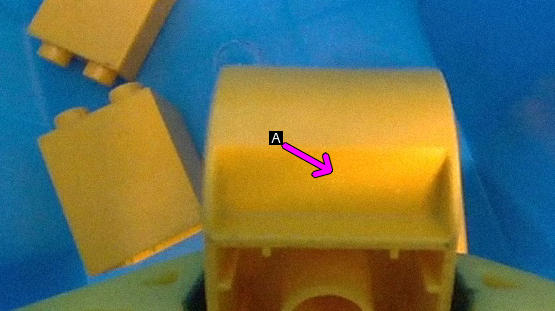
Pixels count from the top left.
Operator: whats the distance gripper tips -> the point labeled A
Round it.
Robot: 3 cm
